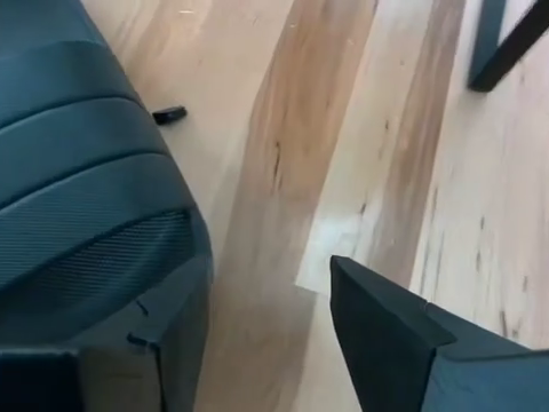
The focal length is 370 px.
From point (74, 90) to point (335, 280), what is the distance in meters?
0.10

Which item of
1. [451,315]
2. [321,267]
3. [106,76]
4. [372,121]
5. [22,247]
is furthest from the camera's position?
[372,121]

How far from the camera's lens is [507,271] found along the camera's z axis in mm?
158

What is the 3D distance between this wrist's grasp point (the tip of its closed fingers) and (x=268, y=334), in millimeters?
48

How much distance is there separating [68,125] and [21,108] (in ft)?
0.05

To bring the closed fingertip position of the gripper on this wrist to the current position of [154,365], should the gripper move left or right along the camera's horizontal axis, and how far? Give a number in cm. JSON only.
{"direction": "left", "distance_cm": 1.9}

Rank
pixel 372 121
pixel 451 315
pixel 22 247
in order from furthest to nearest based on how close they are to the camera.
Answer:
pixel 372 121 > pixel 22 247 > pixel 451 315

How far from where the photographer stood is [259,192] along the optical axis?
0.551 ft

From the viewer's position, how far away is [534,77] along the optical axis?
0.19 m

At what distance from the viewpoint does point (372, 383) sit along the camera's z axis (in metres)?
0.08

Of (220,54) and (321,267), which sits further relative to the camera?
(220,54)

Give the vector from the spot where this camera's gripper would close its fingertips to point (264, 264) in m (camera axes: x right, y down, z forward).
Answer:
(-0.005, 0.005, 0.047)

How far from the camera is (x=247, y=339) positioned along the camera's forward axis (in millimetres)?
146

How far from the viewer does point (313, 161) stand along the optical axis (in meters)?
0.17

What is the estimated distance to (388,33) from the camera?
200 mm

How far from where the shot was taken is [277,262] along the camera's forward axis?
0.515ft

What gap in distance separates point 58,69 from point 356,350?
12.2 cm

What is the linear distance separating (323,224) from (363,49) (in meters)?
0.10

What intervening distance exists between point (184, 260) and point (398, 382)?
0.07 metres

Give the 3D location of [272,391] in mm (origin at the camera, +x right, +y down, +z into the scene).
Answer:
(-1, 71, 140)

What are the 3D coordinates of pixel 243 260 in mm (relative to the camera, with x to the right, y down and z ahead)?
(-14, 23, 157)

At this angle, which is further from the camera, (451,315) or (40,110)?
(40,110)

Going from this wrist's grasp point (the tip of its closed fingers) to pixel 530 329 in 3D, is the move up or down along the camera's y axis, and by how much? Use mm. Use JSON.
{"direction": "down", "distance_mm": 28}

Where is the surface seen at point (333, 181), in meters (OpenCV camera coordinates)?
(0.026, -0.011, 0.170)

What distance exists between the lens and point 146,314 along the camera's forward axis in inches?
2.64

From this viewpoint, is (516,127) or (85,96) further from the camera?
(516,127)

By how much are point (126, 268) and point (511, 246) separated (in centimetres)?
15.3
